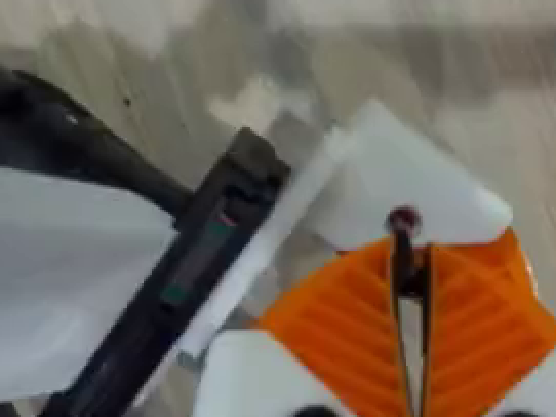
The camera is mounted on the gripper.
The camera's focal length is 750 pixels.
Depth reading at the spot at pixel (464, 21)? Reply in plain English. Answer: The estimated depth of the spot at pixel (464, 21) from the camera is 38 cm.
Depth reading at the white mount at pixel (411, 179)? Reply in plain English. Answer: The estimated depth of the white mount at pixel (411, 179) from the camera is 21 cm.
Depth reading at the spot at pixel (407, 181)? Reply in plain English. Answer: The estimated depth of the spot at pixel (407, 181) from the camera is 21 cm.
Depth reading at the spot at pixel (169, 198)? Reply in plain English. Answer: The estimated depth of the spot at pixel (169, 198) from the camera is 23 cm.
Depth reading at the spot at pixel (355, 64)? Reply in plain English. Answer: The estimated depth of the spot at pixel (355, 64) from the camera is 39 cm.
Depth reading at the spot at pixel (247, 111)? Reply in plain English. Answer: The estimated depth of the spot at pixel (247, 111) from the camera is 40 cm.
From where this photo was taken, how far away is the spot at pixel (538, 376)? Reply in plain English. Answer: Along the camera's viewing axis, the spot at pixel (538, 376) is 15 cm out.
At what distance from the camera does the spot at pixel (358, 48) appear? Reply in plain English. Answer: Measured from the camera, the spot at pixel (358, 48) is 39 cm away.
